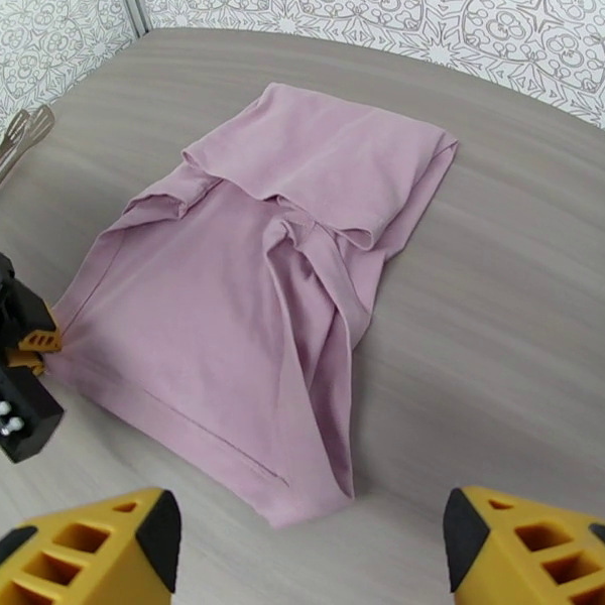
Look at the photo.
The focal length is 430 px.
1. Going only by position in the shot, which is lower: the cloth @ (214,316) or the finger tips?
the finger tips
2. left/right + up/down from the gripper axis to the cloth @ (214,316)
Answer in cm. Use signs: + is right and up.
(-7.7, -6.1)
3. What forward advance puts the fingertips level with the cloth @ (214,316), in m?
0.207
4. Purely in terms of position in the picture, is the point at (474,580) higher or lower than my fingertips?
lower
